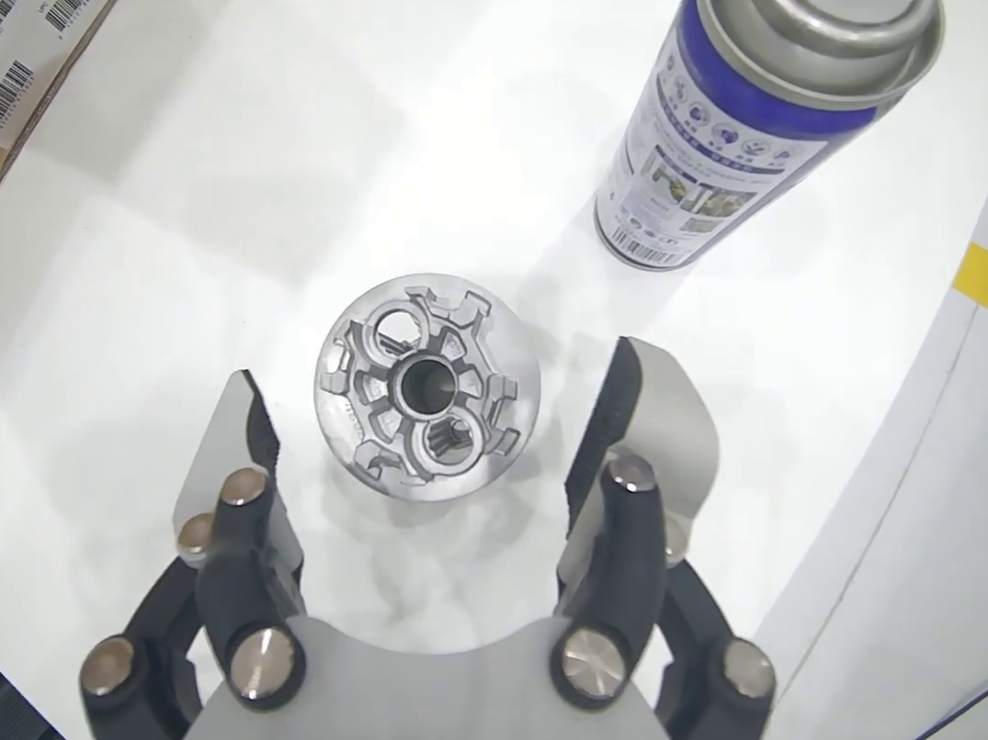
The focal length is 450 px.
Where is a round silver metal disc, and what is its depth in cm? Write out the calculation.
Location: (427, 373)
Opposite edges: (323, 431), (529, 345)
Span in the image = √((529 − 323)² + (431 − 345)²) = 223 px
Real span ≈ 5.4 cm
Depth = focal length × real span / span in the image = 450 × 5.4 / 223 = 10.9 cm
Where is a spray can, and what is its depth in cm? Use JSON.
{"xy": [811, 16], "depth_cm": 6.4}
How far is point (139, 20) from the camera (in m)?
0.204
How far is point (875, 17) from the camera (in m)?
0.062
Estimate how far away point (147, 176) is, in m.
0.193
